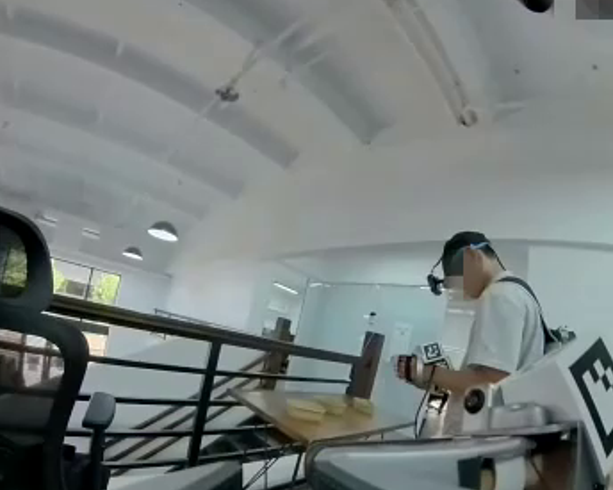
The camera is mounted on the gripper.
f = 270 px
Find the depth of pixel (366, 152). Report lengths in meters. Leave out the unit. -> 3.40
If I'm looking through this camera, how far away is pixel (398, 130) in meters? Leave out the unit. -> 3.17
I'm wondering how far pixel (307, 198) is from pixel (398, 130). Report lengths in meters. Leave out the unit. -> 1.43
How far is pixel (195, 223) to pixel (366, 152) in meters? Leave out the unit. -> 4.59
